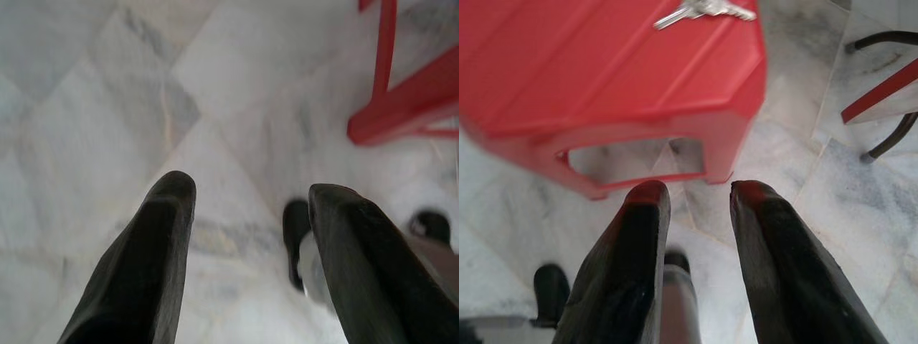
Is point (647, 154) nearer to the camera than the silver keys near (702, 11), or the other way round? Answer: the silver keys near (702, 11)
Is point (481, 231) nearer to the camera than point (473, 135), or the other way round? Answer: point (473, 135)
Is point (704, 260) nearer to the camera than point (671, 68), or the other way round? Answer: point (671, 68)
